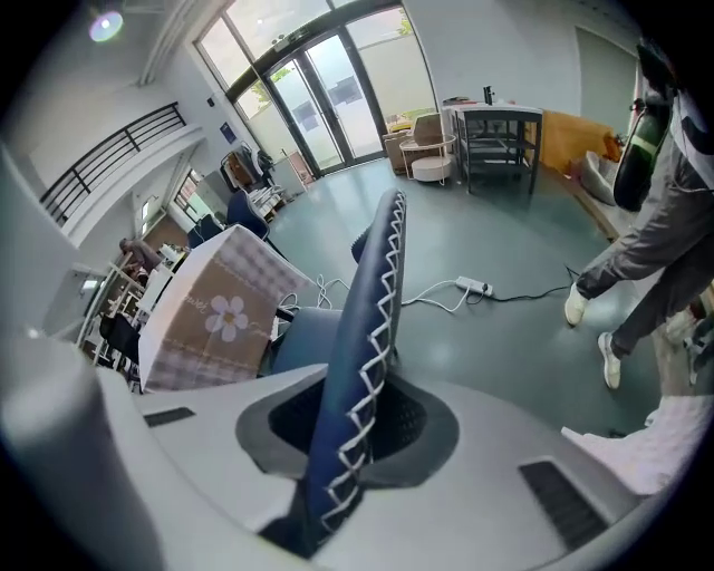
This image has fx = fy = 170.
In terms of distance from the camera, does the spot at [436, 287] exceed the spot at [493, 386]?
A: No
B: Yes

B

Compare the depth of the spot at [283, 277] and the spot at [256, 149]. Which is farther?
A: the spot at [283, 277]
B: the spot at [256, 149]

B

Is the spot at [341, 141] at a shallower depth than the spot at [268, 328]?
A: No
B: Yes

A

How far does the camera sit from the spot at [276, 220]?
A: 107.2 inches
B: 217.3 inches
C: 26.1 inches
D: 52.8 inches

A

